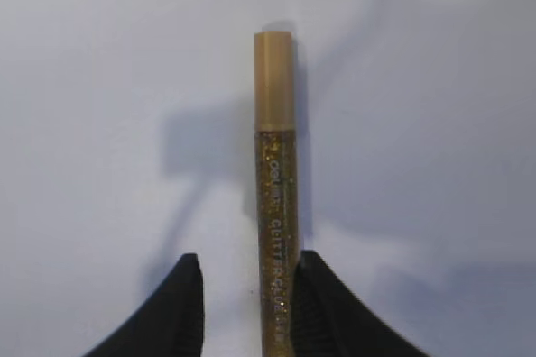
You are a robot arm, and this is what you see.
**Question:** how far do the fingers have to go forward to get to the glue stick at (x=273, y=233)
**Answer:** 1.3 inches.

**Question:** what sideways move puts the gripper in line with the glue stick at (x=273, y=233)?
**Answer:** Right: 0.4 inches.

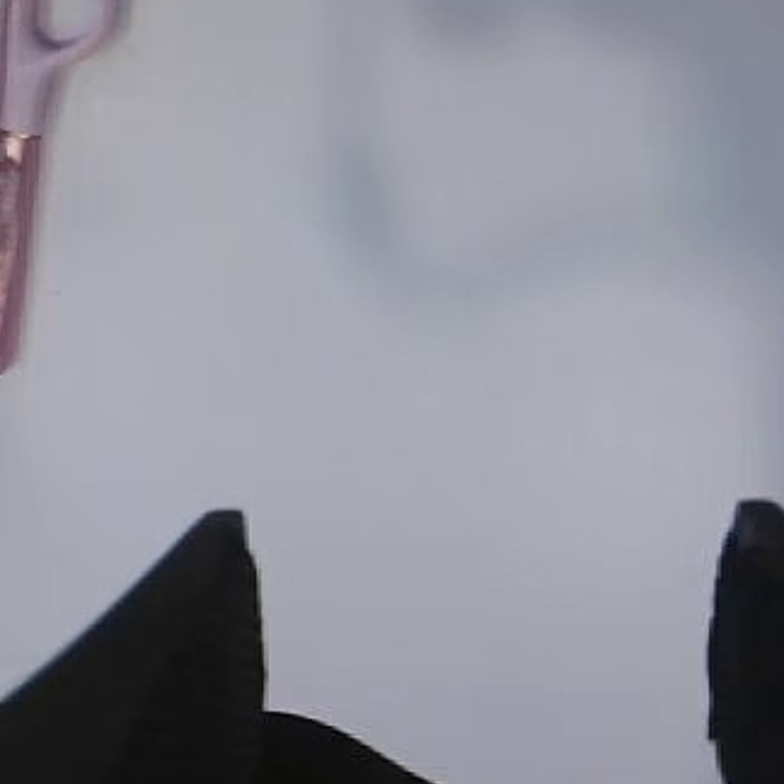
**Question:** how far do the fingers have to go forward to get to the pink scissors at (x=10, y=117)
**Answer:** 8.1 inches.

**Question:** what sideways move puts the gripper in line with the pink scissors at (x=10, y=117)?
**Answer:** Left: 4.7 inches.

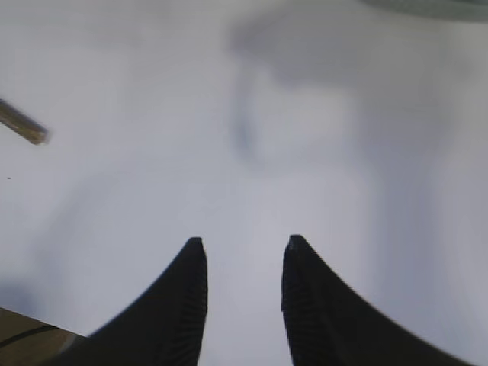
**Question:** how far do the fingers have to go forward to get to the gold glue stick at (x=23, y=126)
**Answer:** 9.5 inches.

**Question:** what sideways move puts the gripper in line with the gold glue stick at (x=23, y=126)?
**Answer:** Left: 7.8 inches.

